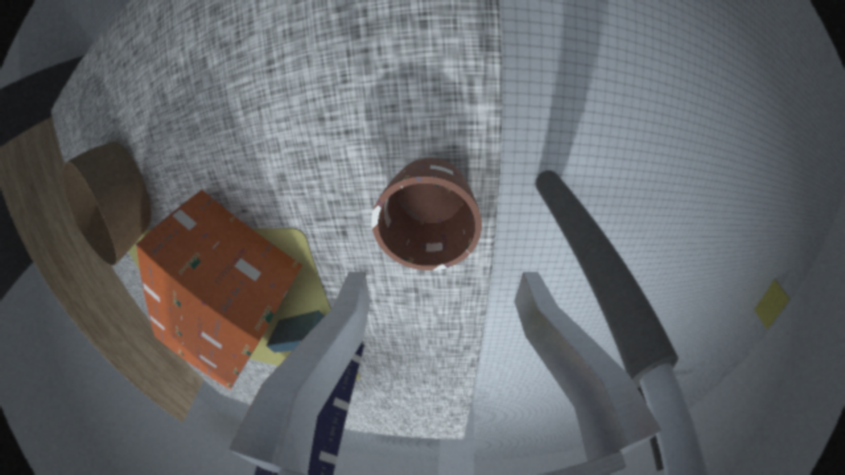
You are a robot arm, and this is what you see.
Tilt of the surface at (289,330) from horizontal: 90 degrees
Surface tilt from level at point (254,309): 90 degrees
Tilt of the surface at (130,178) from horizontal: 81 degrees
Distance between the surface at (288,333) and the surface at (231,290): 4in
